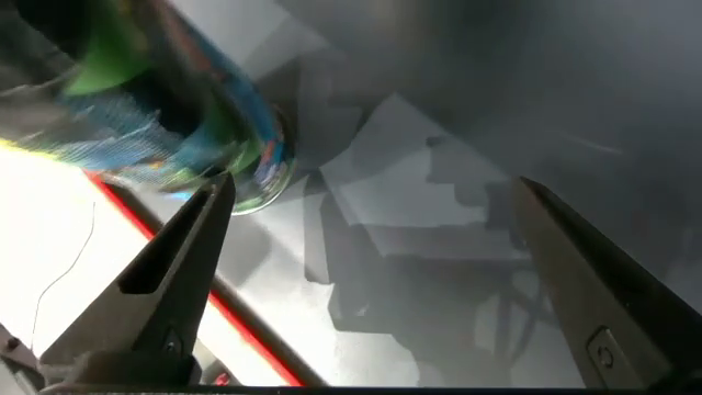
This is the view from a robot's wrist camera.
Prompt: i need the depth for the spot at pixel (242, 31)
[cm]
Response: 23.8

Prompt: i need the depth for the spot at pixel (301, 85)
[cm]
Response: 22.7

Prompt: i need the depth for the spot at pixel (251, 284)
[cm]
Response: 20.3

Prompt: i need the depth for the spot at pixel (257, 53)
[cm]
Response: 23.4

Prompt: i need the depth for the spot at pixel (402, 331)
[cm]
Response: 19.0

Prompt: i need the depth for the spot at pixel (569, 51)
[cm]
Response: 21.6

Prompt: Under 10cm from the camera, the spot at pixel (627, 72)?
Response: No

